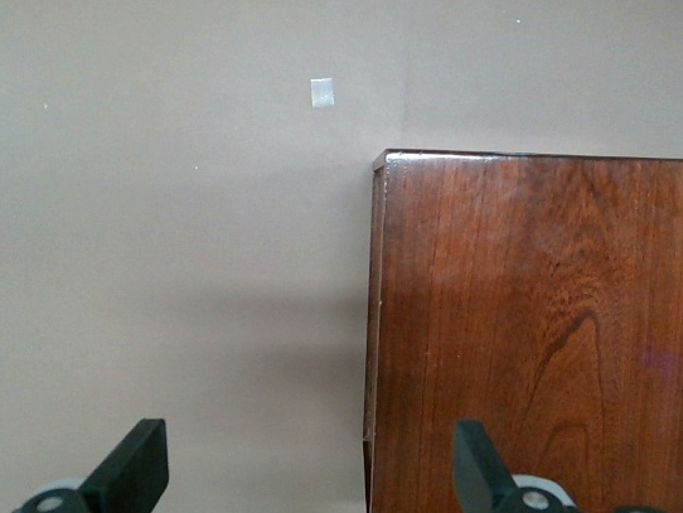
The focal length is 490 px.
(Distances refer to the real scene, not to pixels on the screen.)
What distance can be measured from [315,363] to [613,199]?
0.371m

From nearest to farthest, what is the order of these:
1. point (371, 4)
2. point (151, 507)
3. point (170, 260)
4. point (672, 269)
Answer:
point (151, 507), point (672, 269), point (371, 4), point (170, 260)

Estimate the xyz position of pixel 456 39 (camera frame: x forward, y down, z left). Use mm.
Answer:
(536, -240, -127)

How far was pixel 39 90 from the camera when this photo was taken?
546 millimetres

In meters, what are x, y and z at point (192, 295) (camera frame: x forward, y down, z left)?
(0.579, 0.046, 0.177)

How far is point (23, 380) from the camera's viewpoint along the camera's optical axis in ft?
1.954

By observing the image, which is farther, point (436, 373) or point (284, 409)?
point (284, 409)

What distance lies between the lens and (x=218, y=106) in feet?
1.797

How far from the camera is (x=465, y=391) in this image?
37.5 cm

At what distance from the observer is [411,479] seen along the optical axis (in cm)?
38.5

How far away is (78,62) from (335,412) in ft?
1.653

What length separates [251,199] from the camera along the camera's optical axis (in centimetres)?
56.3

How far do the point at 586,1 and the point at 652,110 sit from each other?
14.1cm

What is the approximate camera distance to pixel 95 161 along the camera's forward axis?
558 mm

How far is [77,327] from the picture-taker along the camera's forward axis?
0.586 m

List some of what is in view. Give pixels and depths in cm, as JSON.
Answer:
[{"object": "mahogany box", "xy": [538, 324], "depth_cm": 36.7}]

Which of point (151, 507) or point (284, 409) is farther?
point (284, 409)

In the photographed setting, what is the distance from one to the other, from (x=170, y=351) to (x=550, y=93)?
533 mm
